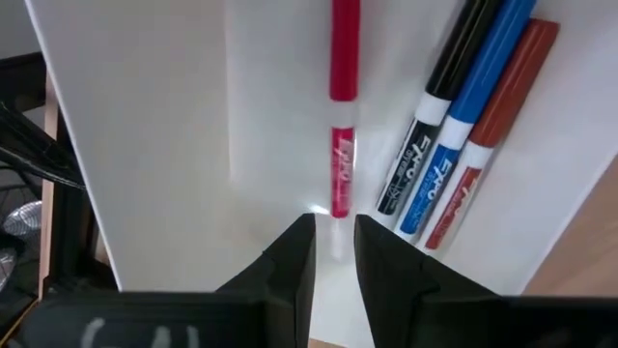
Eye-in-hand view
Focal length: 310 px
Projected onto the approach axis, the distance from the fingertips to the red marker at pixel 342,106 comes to 43 millimetres.
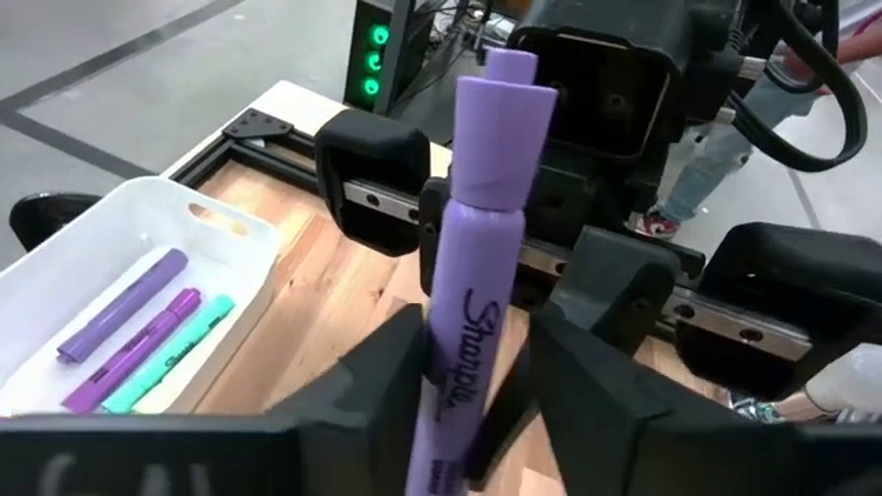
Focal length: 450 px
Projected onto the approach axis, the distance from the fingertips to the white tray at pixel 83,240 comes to 219 millimetres.
